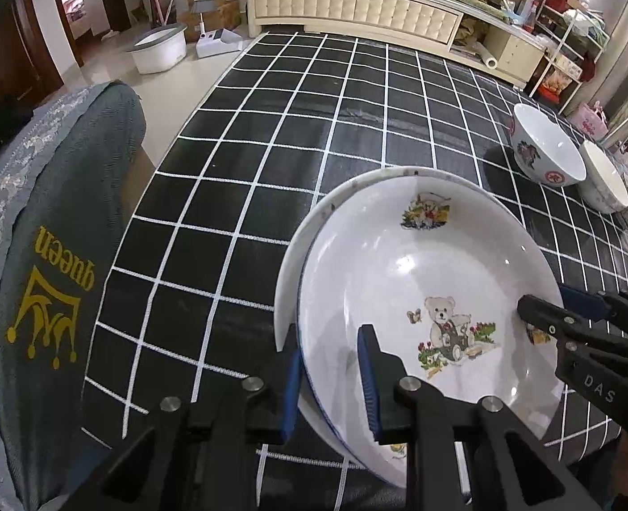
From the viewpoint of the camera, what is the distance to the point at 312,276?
11.8cm

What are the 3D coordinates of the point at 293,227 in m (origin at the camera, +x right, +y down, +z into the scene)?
(-0.015, -0.020, 0.196)

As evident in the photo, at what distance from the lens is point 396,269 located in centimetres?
15.7

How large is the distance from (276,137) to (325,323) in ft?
0.601

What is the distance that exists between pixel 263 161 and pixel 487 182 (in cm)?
21.5

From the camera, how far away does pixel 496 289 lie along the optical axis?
0.517 feet

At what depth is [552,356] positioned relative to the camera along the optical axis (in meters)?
0.123

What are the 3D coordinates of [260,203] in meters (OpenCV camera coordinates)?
(-0.041, -0.040, 0.203)

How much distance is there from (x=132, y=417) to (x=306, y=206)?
20.3cm

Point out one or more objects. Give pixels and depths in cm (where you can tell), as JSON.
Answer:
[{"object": "white tub", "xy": [158, 49]}, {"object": "cream cabinet", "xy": [351, 8]}, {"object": "red emblem", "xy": [555, 177], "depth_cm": 19.1}]

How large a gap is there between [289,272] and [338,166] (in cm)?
12.8

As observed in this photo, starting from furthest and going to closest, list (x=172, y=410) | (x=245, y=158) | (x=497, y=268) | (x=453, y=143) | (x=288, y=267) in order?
(x=453, y=143) → (x=245, y=158) → (x=497, y=268) → (x=288, y=267) → (x=172, y=410)

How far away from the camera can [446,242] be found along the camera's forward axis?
0.164 meters

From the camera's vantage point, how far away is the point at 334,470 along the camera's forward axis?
129mm

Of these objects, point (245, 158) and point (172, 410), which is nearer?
point (172, 410)

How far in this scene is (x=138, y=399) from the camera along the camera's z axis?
13.9 cm

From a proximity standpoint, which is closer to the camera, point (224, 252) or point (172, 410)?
point (172, 410)

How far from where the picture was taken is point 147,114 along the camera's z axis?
2.944ft
